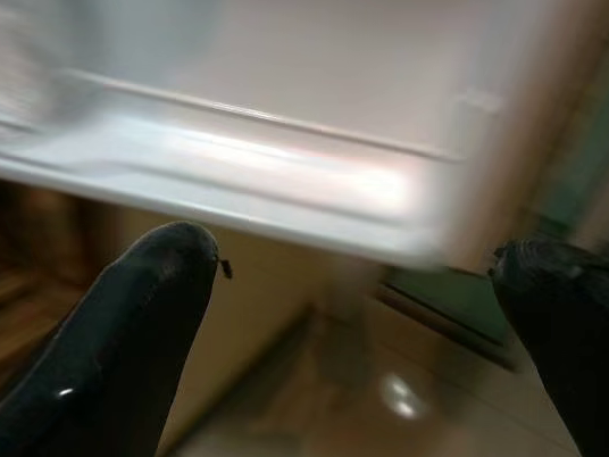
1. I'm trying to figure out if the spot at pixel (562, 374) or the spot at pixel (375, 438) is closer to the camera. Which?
The spot at pixel (562, 374)
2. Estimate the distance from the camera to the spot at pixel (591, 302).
About 2.8 inches
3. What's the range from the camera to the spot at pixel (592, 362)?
About 2.8 inches
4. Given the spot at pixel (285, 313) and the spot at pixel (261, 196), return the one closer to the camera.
The spot at pixel (261, 196)
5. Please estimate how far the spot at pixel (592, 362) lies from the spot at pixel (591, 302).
About 0.4 inches
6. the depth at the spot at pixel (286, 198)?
About 10.7 inches
